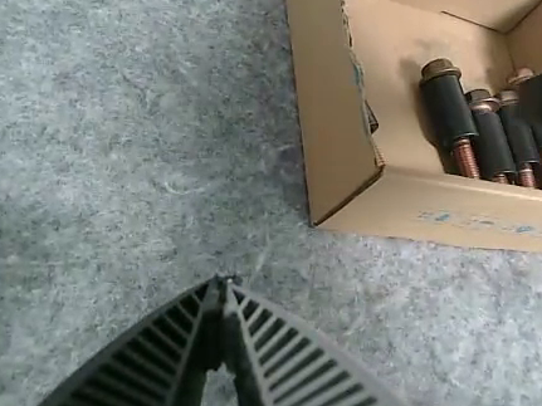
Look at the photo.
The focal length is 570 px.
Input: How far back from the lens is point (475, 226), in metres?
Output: Approximately 0.242 m.
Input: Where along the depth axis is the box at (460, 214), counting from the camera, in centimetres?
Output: About 22.9 cm from the camera.
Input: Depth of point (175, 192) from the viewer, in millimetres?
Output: Roughly 215 mm.
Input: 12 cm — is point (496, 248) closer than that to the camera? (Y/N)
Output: N
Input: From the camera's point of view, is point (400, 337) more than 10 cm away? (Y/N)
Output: Y
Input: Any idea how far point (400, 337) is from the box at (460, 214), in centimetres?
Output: Approximately 5.5 cm.
